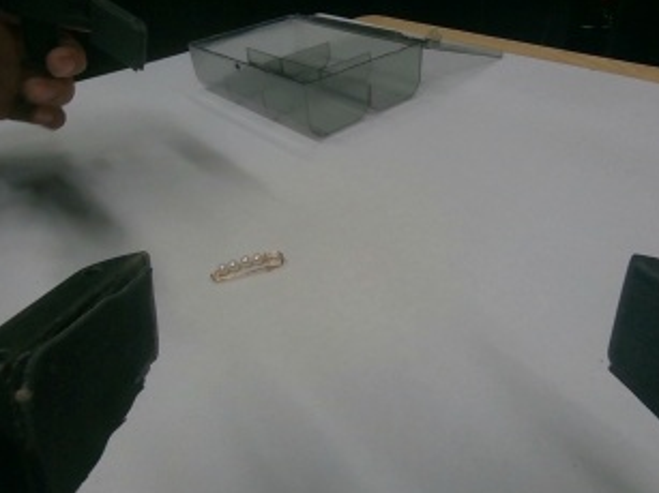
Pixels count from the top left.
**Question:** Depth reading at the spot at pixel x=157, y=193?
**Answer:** 309 millimetres

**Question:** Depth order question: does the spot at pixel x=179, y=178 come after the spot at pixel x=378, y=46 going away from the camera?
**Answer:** nope

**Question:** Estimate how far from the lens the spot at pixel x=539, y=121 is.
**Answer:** 340 millimetres

